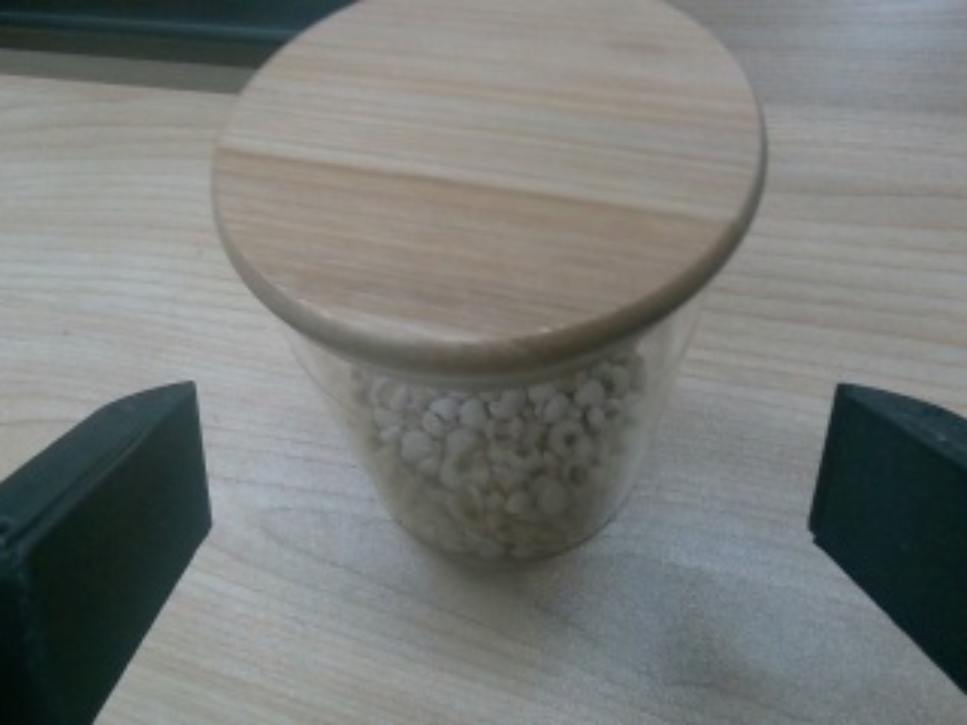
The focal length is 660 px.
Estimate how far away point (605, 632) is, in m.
0.13
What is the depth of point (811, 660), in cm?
12.0
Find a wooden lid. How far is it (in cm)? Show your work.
Pixel: (491, 158)
Edge pixels: (216, 187), (760, 187)
Size in pixels = 760 - 216 = 544 px
Physical size ≈ 6.1 cm
Depth = focal length * physical size / size in pixels = 660 * 6.1 / 544 = 7.4 cm
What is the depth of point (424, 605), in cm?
13.2
